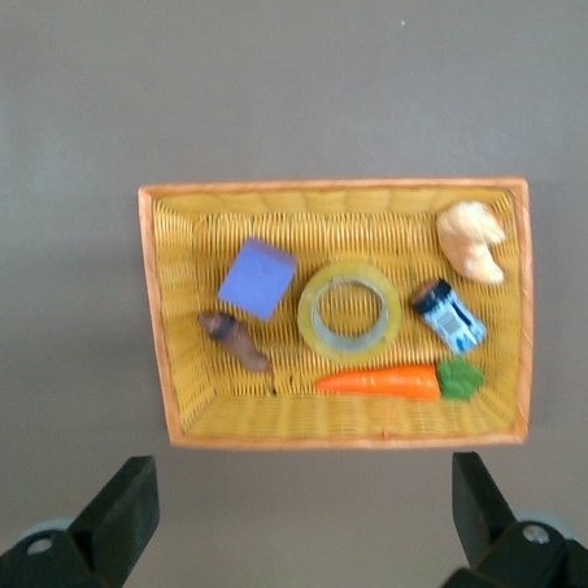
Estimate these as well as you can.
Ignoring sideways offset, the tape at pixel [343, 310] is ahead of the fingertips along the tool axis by 16 inches.
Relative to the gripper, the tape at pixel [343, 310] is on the right.
